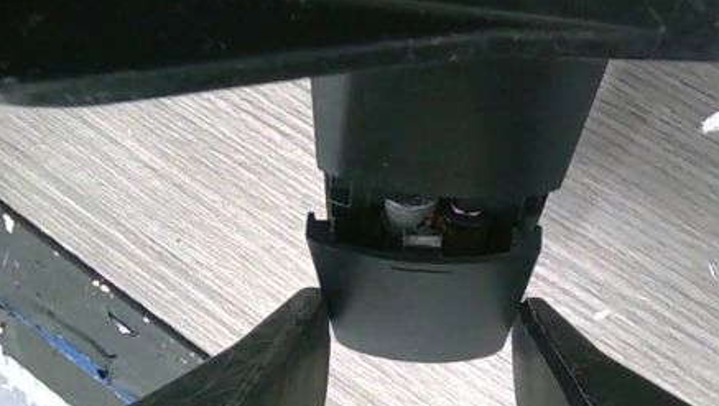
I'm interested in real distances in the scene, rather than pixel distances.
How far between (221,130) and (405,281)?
0.413 ft

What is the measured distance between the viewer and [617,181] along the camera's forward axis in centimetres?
16.7

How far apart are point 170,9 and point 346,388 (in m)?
0.21

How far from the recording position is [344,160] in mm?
108

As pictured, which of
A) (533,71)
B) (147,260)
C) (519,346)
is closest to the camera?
(533,71)

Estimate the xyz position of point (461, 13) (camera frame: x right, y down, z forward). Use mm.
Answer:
(10, -18, 68)

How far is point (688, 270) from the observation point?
166 mm

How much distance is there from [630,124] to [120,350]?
0.26 m

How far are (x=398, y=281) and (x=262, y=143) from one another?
0.11 metres

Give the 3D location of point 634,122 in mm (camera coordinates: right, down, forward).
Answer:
(63, -19, 158)

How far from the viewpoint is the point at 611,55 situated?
0.07 metres

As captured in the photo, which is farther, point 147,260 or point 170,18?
point 147,260

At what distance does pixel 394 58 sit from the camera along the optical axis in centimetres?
6.9

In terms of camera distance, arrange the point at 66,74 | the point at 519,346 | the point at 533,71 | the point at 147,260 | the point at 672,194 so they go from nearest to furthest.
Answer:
the point at 66,74, the point at 533,71, the point at 519,346, the point at 672,194, the point at 147,260

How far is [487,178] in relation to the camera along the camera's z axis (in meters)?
0.10

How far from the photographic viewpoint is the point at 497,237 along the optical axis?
0.410ft

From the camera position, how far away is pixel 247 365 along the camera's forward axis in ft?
0.33

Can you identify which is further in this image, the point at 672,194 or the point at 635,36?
the point at 672,194

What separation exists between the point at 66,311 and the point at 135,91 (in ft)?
1.02

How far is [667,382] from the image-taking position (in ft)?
0.60

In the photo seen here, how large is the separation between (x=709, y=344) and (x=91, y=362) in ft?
0.94

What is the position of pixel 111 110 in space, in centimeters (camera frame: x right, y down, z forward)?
(-8.6, -3.2, 26.0)

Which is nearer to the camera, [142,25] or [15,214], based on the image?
[142,25]
